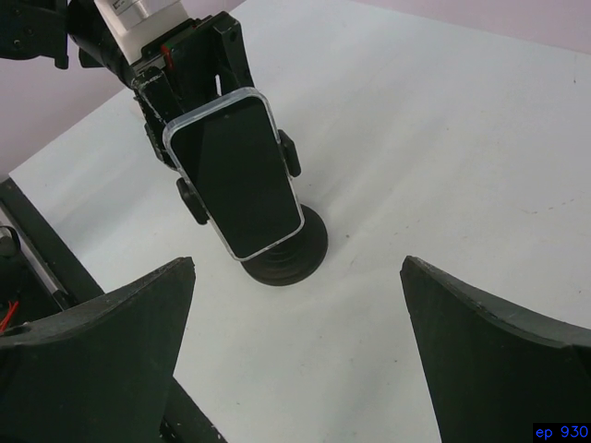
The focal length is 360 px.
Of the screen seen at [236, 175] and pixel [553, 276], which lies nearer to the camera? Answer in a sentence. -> Of the screen seen at [236, 175] and pixel [553, 276], the lower depth value goes to the screen seen at [236, 175].
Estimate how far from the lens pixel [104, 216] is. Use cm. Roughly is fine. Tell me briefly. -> The distance from the camera to pixel [104, 216] is 54 cm.
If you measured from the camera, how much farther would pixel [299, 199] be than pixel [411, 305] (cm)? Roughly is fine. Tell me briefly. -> The extra depth of pixel [299, 199] over pixel [411, 305] is 34 cm.
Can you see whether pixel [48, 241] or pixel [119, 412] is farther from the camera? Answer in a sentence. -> Given pixel [48, 241] and pixel [119, 412], the farther one from the lens is pixel [48, 241].
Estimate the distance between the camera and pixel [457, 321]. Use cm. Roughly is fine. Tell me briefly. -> The range from the camera to pixel [457, 321] is 10 cm.
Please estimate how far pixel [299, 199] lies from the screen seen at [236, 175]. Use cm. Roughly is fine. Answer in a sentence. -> Between pixel [299, 199] and the screen seen at [236, 175], the distance is 21 cm.
